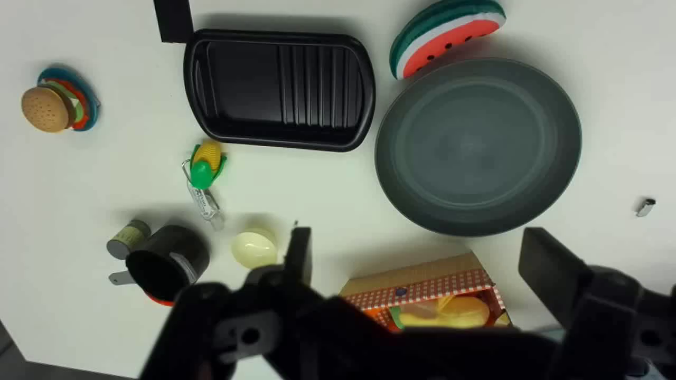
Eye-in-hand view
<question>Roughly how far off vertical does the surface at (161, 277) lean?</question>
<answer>64 degrees</answer>
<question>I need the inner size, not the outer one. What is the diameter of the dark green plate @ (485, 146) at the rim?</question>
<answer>23.3 cm</answer>
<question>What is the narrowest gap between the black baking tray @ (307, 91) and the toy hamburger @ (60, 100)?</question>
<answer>16.7 cm</answer>
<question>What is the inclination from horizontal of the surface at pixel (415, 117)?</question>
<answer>17 degrees</answer>
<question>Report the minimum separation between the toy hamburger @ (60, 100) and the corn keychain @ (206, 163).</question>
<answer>14.2 cm</answer>
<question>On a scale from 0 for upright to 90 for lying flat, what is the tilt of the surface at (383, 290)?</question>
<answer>11 degrees</answer>
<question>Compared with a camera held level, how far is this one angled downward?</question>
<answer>58 degrees</answer>
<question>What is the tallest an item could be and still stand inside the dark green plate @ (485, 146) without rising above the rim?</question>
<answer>2.8 cm</answer>
